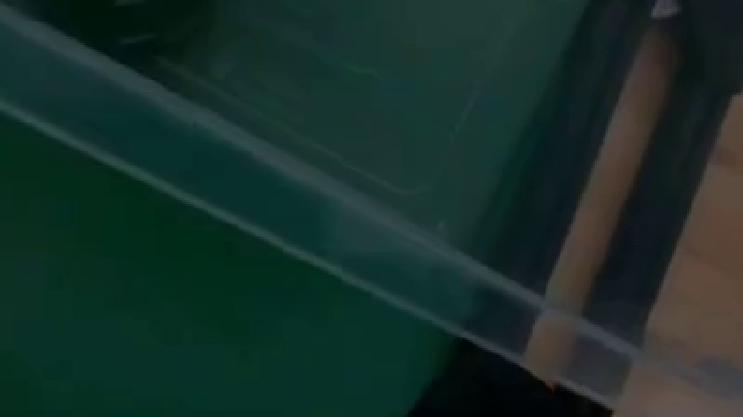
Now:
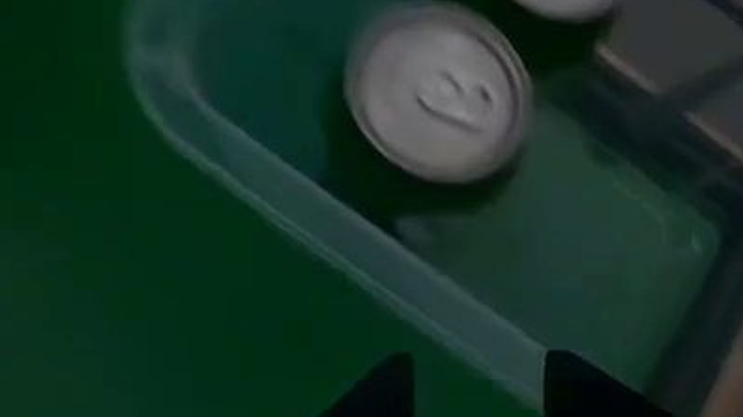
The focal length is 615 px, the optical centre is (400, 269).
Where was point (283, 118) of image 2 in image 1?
out of view
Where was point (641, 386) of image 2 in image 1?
[512, 175]
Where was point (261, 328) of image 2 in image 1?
[6, 192]
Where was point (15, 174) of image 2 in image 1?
out of view
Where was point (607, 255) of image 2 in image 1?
[456, 17]
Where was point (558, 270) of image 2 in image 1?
[396, 47]
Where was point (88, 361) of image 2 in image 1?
out of view
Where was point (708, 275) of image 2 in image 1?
[583, 26]
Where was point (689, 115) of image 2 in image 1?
out of view
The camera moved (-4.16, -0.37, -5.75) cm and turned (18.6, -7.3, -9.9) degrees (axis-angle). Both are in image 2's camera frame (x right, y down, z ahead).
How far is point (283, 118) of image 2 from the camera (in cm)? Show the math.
Same point in image 1: out of view, so can't triangulate
Depth ≈ 29.6 cm
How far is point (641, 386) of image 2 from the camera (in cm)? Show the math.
Same point in image 1: (512, 175)
Lens distortion: small
Without the rotation = (512, 175) rotated by (-18.6, 7.3, 9.9) degrees = (595, 405)
Disparity in x = 595 - 641 = -46 px
Pixels from centre = 595 - 400 = 195 px
Depth = (focal length × move right - pixels from centre × move ahead) / disparity = (615 × (-4.16) - 195 × (-5.75)) / (-46) = (-2558.4 - (-1121.25)) / (-46) = -1437.15 / (-46) = 31.2 cm
